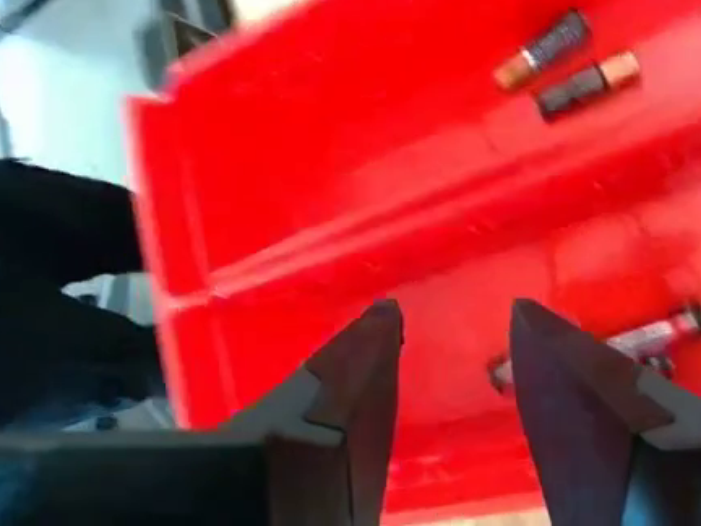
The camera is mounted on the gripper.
Please find the distance between the small silvery cylindrical battery at (656,331) and the gripper's fingertips. Give it in inches.
Distance from the claw tips to the small silvery cylindrical battery at (656,331) is estimated at 6.0 inches.
